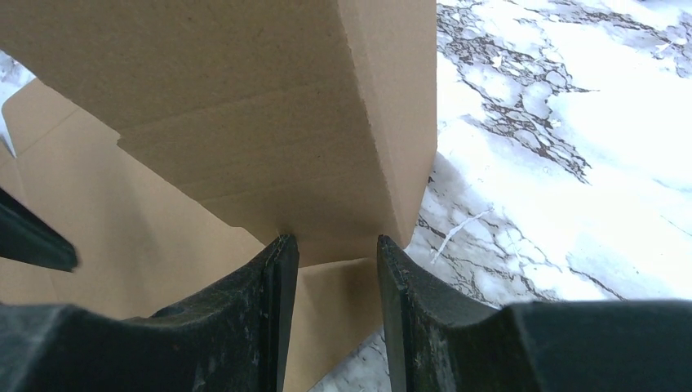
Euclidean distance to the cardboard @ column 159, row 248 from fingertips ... 5 inches.
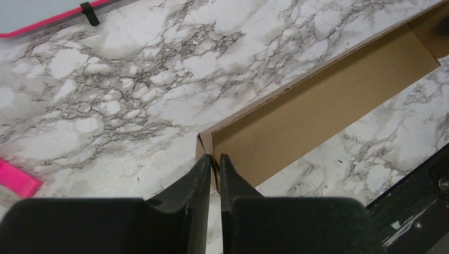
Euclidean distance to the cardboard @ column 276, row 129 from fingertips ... 3 inches.
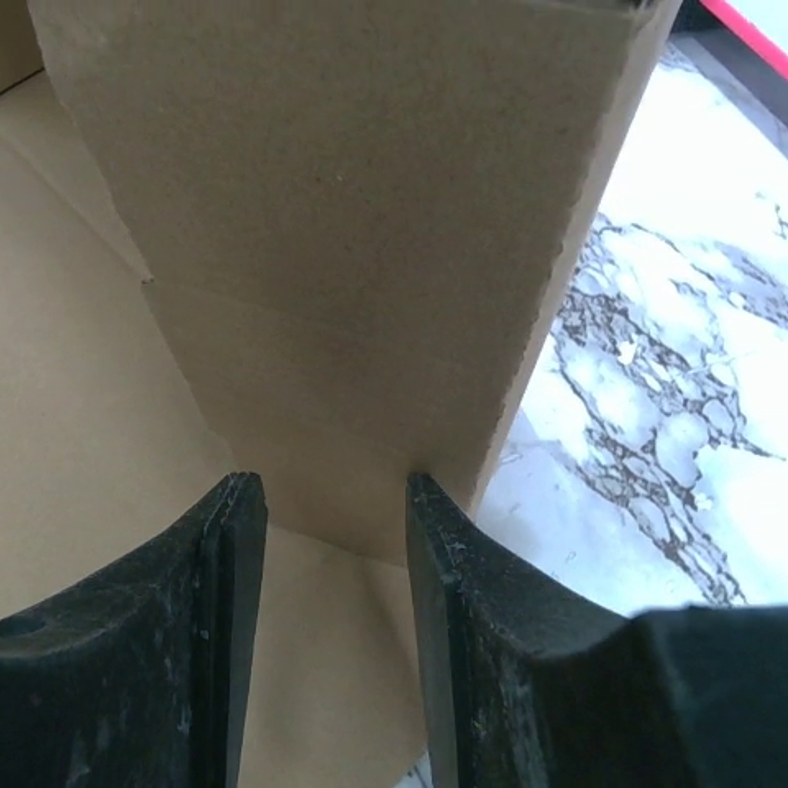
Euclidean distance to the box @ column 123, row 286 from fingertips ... 6 inches.
